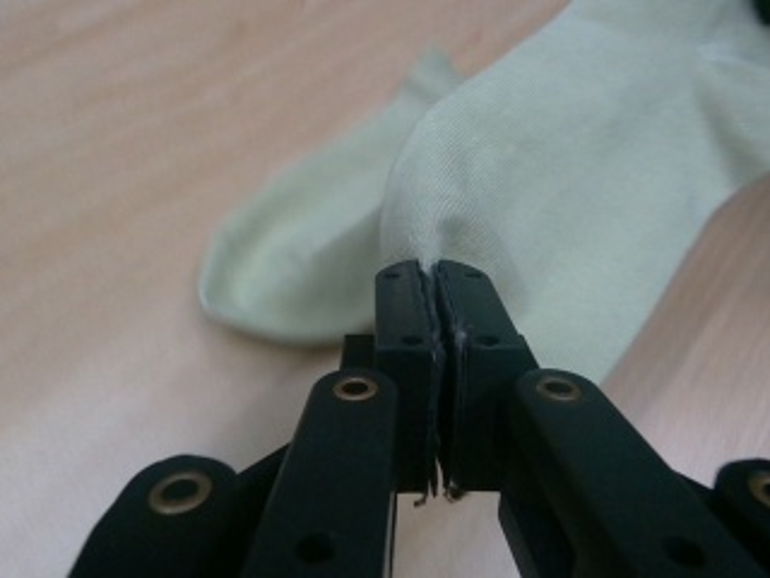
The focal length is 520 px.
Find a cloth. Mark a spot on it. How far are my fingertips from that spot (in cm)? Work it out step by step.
Where the fingertips would meet: at (422, 324), depth: about 11.4 cm
Cloth: at (571, 164), depth: about 13.6 cm
Ahead = object depth - fingertip depth = 13.6 - 11.4 = 2.2 cm
Right of the fingertips: about 4.1 cm
Down from the fingertips: about -4.0 cm
Straight-line distance = sqrt(ahead^2 + right^2 + down^2) = sqrt(2.2^2 + 4.1^2 + (-4.0)^2) = 6.1 cm
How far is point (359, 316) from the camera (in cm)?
19.4
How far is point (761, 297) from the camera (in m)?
0.213
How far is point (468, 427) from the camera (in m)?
0.081
